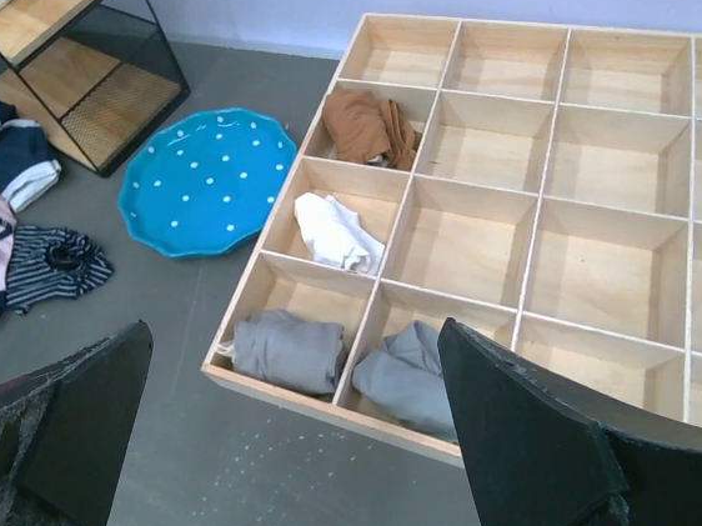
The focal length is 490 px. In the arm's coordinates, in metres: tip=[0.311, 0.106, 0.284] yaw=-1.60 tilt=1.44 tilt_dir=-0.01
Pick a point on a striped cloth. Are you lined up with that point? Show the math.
Striped cloth: pixel (55, 264)
Going straight down, the gripper lands at: (361, 475)
Error right in the image ≈ -0.284 m
Error up in the image ≈ 0.194 m
Image right, in the arm's axes = (cos(yaw), sin(yaw)) = (cos(-1.60), sin(-1.60)) = (-0.029, -1.000)
Image up, in the arm's axes = (-sin(yaw), cos(yaw)) = (1.000, -0.029)
Move = error right · image right + error up · image up = -0.284 · (-0.029, -1.000) + 0.194 · (1.000, -0.029) = (0.202, 0.278) m
New position = tip + move = (0.311, 0.106) + (0.202, 0.278) = (0.513, 0.384) m
Length of the move = √(0.202² + 0.278²) = 0.344 m
Lined up (within 0.02 m)? 0.344 ≥ 0.02, so no
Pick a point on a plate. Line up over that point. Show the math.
Plate: pixel (200, 189)
Going straight down, the gripper lands at: (361, 475)
Error right in the image ≈ -0.154 m
Error up in the image ≈ 0.291 m
Image right, in the arm's axes = (cos(yaw), sin(yaw)) = (cos(-1.60), sin(-1.60)) = (-0.029, -1.000)
Image up, in the arm's axes = (-sin(yaw), cos(yaw)) = (1.000, -0.029)
Move = error right · image right + error up · image up = -0.154 · (-0.029, -1.000) + 0.291 · (1.000, -0.029) = (0.295, 0.146) m
New position = tip + move = (0.311, 0.106) + (0.295, 0.146) = (0.606, 0.252) m
Length of the move = √(0.295² + 0.146²) = 0.329 m
Lined up before moving (within 0.02 m)? 0.329 ≥ 0.02, so no
